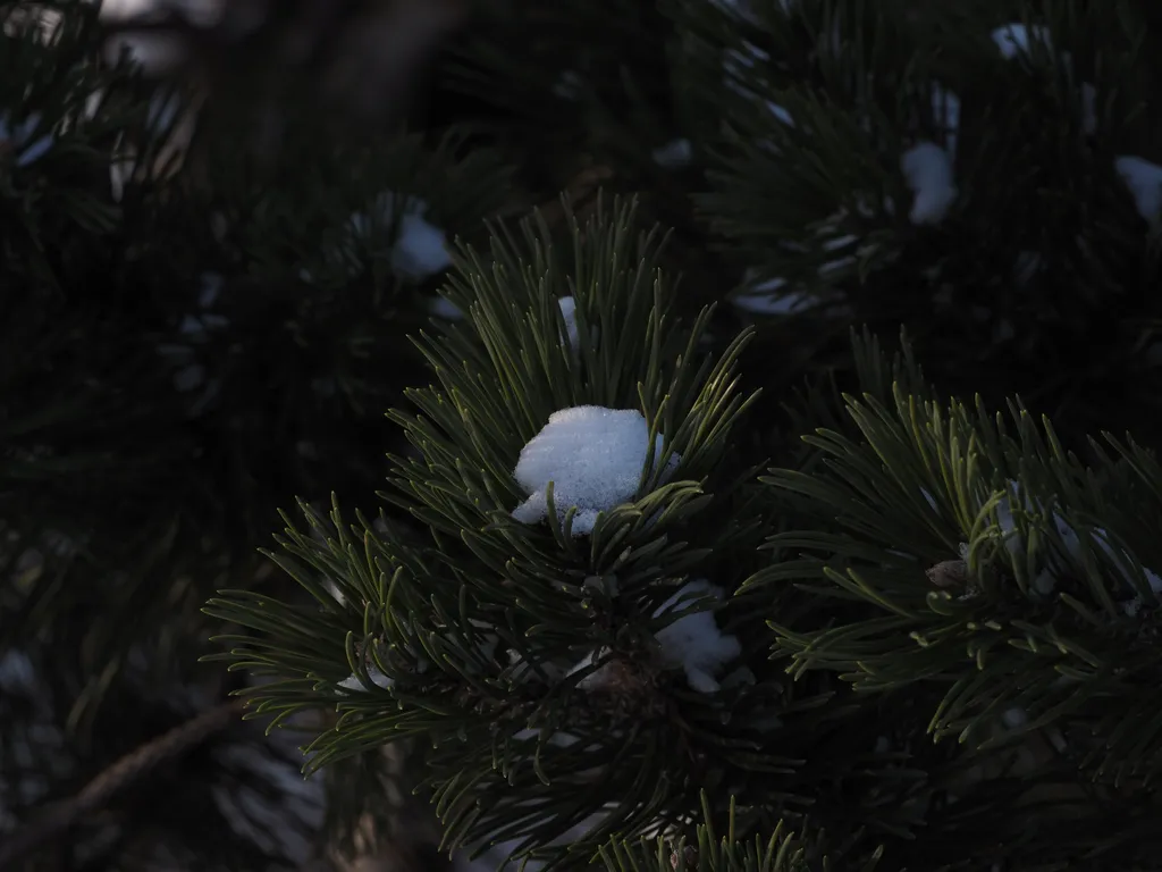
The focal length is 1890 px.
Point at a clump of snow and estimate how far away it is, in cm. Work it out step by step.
Position in the image: (584, 464)
Edge pixels: (513, 512), (648, 428)
Size in pixels = √((648 - 513)² + (512 - 428)²) = 159 px
Real size ≈ 4.0 cm
Distance = focal length · real size / size in pixels = 1890 · 4.0 / 159 = 47.5 cm
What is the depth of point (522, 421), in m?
0.49
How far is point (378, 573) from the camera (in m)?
0.48
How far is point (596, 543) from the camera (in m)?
0.47
